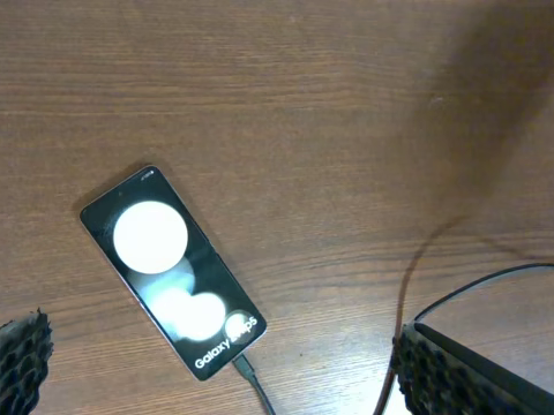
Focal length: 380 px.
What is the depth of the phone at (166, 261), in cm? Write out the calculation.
Physical span ≈ 16.3 cm
Edges: (114, 187), (234, 357)
Span in pixels = √((234 - 114)² + (357 - 187)²) = 208 px
Depth = focal length · physical span / span in pixels = 380 · 16.3 / 208 = 29.8 cm
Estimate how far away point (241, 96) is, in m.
0.322
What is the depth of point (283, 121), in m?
0.329
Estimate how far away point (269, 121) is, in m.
0.326
